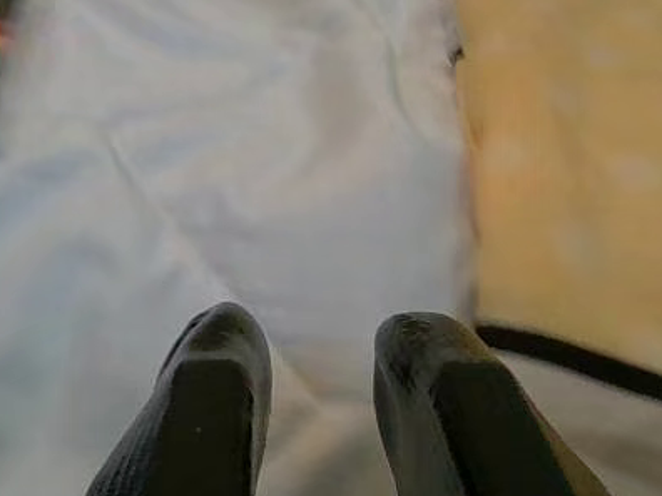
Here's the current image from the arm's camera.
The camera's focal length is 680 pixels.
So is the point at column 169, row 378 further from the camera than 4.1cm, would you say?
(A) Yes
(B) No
(A) Yes

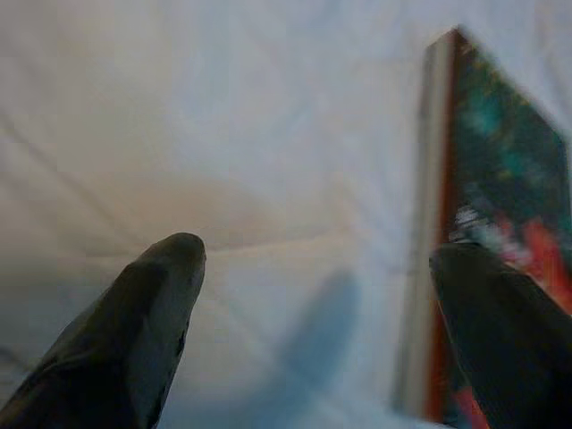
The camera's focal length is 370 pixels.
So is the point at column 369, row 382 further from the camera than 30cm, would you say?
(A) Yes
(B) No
(B) No

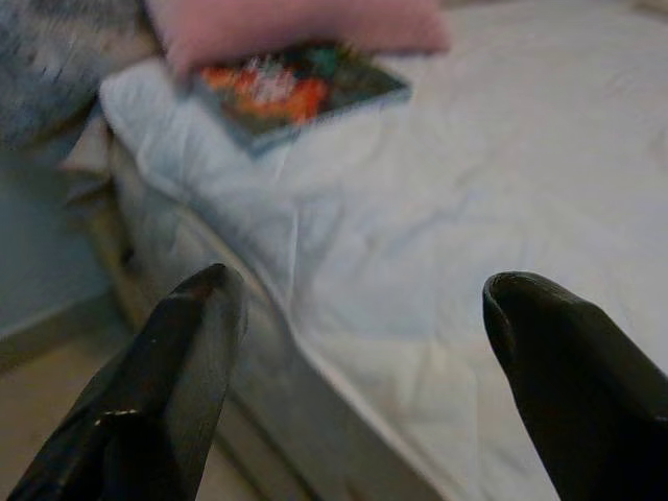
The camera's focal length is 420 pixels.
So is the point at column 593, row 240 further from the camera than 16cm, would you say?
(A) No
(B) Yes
(B) Yes

